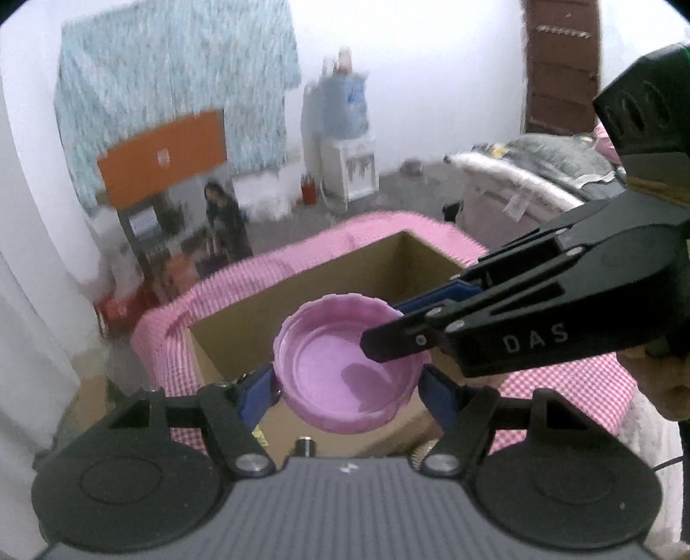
How far is the checked bench near 574,388 from me, looking through this camera? Answer in a sentence. The camera is 323 millimeters from the checked bench near 574,388.
How far from the checked bench near 574,388 is the spot at pixel 431,92? Tell me briefly. 2181 millimeters
how far away is the spot at pixel 244,330 from the camera in this shot
Tell me briefly. Approximately 365 millimeters.
Can you tell me which is farther away, the spot at pixel 266,50 or the spot at pixel 93,459? Tell me briefly. The spot at pixel 266,50.
I want to know how far the spot at pixel 120,326 is from the camera. Tell me briefly. Estimated at 1113 millimeters.
